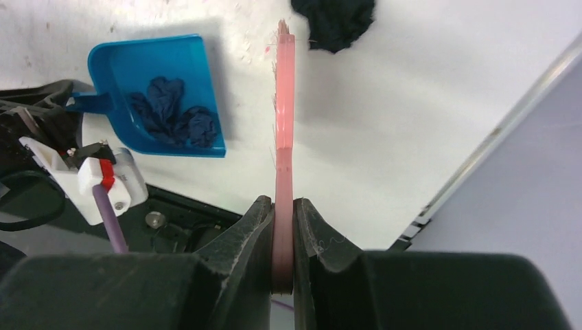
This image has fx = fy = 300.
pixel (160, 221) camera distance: 42.2 cm
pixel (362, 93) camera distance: 30.9 cm
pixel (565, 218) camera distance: 28.0 cm
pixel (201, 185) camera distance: 38.4 cm
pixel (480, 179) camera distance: 37.2 cm
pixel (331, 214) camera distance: 40.2 cm
